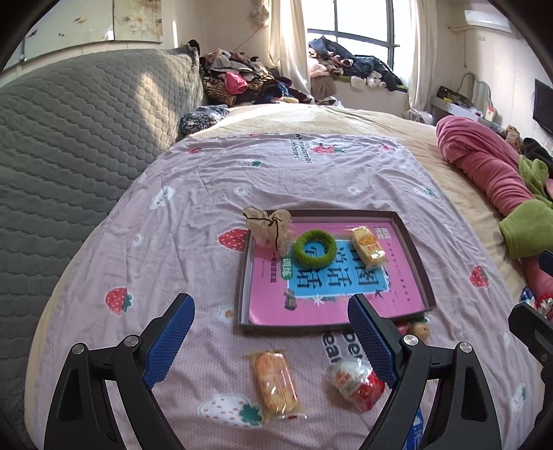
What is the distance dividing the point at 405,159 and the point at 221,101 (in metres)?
1.35

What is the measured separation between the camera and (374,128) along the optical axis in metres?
0.94

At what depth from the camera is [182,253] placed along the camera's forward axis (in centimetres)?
37.9

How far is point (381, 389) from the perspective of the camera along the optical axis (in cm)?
17.3

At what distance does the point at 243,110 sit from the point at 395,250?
1.30m

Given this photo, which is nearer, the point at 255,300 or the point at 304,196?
the point at 255,300

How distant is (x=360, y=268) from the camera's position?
1.128 feet

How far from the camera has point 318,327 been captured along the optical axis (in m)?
0.26

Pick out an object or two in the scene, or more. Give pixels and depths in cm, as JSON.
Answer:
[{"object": "strawberry-print sheet", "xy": [207, 193], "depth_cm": 50.7}]

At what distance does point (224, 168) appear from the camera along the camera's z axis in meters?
0.58

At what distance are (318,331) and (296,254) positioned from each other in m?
0.13

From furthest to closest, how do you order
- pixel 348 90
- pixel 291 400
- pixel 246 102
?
pixel 348 90
pixel 246 102
pixel 291 400

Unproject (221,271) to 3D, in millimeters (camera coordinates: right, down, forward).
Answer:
(-88, 58, 355)

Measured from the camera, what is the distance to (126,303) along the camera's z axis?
293 millimetres

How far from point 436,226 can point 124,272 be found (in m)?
0.69

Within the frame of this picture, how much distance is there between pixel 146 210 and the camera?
470 mm

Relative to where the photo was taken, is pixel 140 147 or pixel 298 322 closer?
pixel 298 322

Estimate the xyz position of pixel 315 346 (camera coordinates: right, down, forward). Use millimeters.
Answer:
(58, 150, 264)
